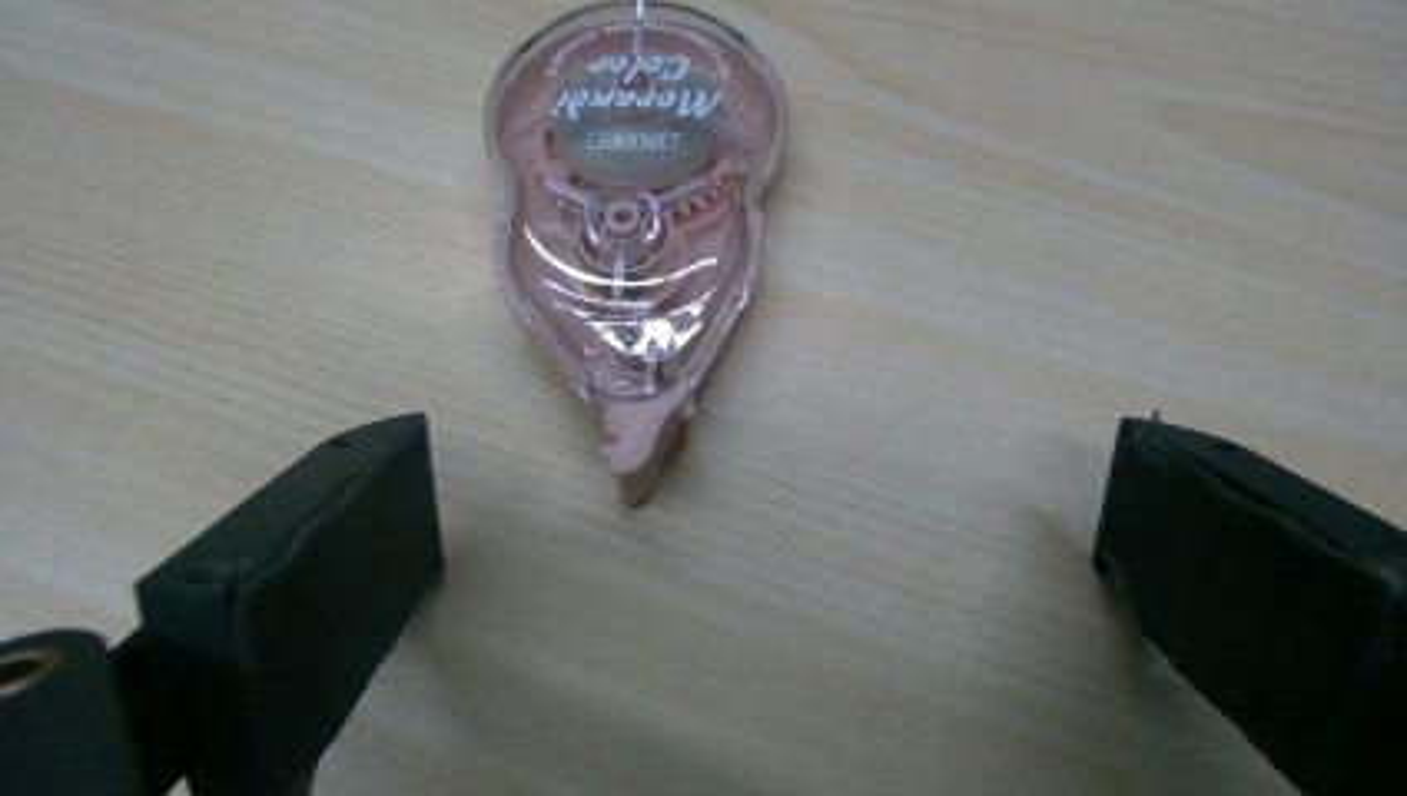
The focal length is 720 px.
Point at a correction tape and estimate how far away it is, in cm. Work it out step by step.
Position in the image: (638, 107)
Edge pixels: (497, 221), (754, 274)
Apparent span = √((754 - 497)² + (274 - 221)²) = 262 px
True span ≈ 4.1 cm
Depth = focal length · true span / apparent span = 720 · 4.1 / 262 = 11.3 cm
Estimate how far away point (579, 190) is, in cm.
11.3
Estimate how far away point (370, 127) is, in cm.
14.0
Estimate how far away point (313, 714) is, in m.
0.063
